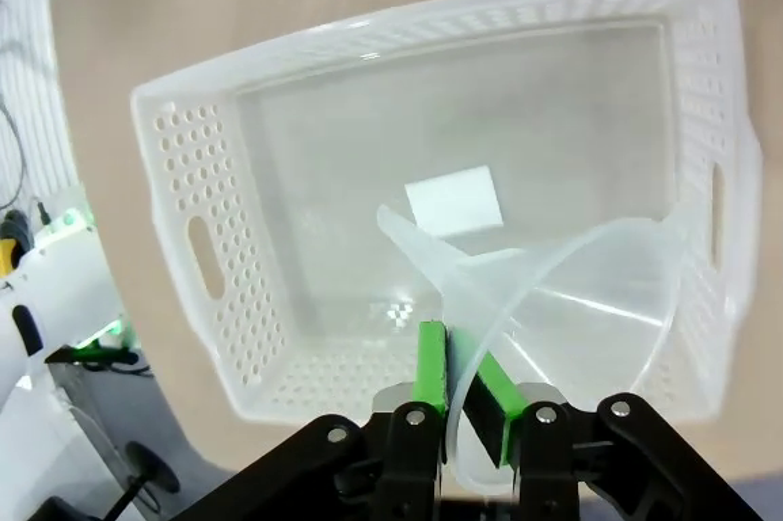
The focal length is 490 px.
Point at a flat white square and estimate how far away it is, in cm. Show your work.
Pixel: (453, 198)
Edge pixels: (413, 214), (495, 194)
Span in pixels = √((495 − 413)² + (214 − 194)²) = 84 px
True span ≈ 5.0 cm
Depth = focal length × true span / span in pixels = 490 × 5.0 / 84 = 29.2 cm
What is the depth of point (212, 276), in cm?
34.0
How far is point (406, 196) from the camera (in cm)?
28.8
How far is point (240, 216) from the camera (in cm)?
30.4
